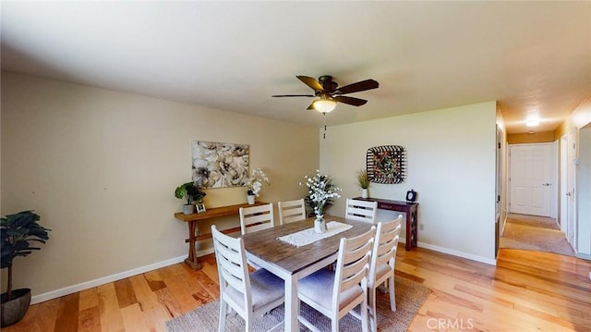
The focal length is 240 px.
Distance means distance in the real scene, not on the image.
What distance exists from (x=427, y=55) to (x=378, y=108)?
1811 mm

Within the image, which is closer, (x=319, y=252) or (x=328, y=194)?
(x=319, y=252)

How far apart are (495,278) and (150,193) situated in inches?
175

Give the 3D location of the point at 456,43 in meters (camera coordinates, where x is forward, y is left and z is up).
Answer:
(1.76, -1.19, 0.90)

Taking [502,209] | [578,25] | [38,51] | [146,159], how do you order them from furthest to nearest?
[502,209] > [146,159] > [38,51] > [578,25]

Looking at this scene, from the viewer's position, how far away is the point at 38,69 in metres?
2.25

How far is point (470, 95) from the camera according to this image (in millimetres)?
3031

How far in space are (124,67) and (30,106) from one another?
1133 mm

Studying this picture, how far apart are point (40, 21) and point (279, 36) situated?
1500 mm

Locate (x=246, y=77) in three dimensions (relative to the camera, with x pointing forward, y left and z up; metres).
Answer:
(2.44, 0.51, 0.91)

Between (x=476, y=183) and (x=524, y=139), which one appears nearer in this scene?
(x=476, y=183)

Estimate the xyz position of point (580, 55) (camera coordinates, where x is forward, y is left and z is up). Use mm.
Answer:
(1897, -2266, 874)

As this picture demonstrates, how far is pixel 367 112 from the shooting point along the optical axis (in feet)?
13.1

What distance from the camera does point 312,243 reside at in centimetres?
209

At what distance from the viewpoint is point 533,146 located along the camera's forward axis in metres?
6.20

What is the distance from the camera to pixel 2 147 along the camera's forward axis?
7.41 feet

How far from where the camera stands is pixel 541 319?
2121 millimetres

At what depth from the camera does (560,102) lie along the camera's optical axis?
3223mm

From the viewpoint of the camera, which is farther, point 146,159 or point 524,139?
point 524,139

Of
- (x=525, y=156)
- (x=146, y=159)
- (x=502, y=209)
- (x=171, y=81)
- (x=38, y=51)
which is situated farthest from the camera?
(x=525, y=156)

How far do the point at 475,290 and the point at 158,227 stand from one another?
3.90 meters

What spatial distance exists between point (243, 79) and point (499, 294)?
3525mm

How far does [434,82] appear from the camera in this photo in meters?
2.58
